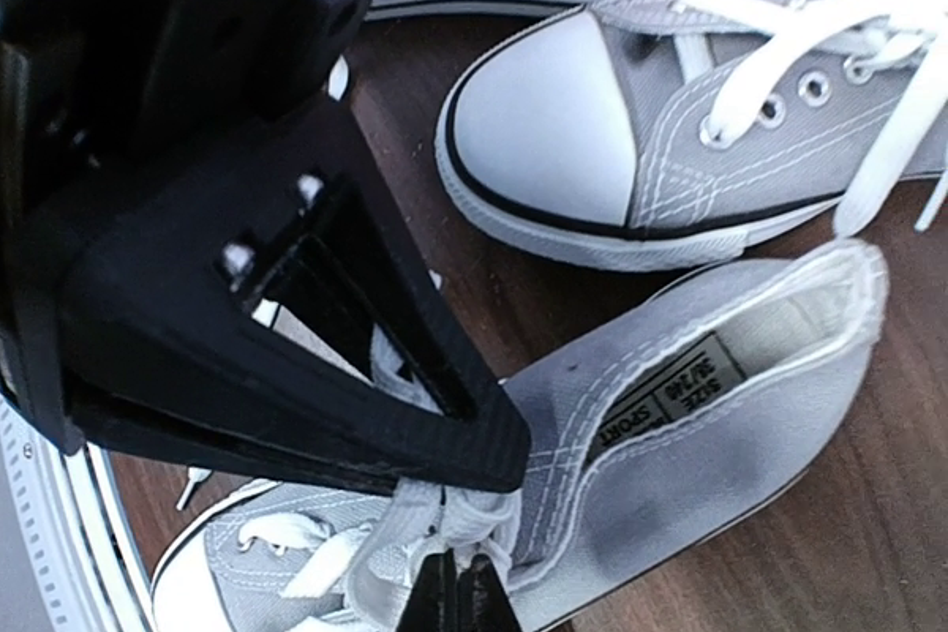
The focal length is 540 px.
<question>To push the grey sneaker at (654,411) off the nearer of the photo's left and right edges, which side of it do I poke, right or left?</question>
<answer>Left</answer>
<question>Hit the grey sneaker at (654,411) sideways toward the farthest side edge of the frame. Which way is that, right or left?</question>
<answer>Left</answer>
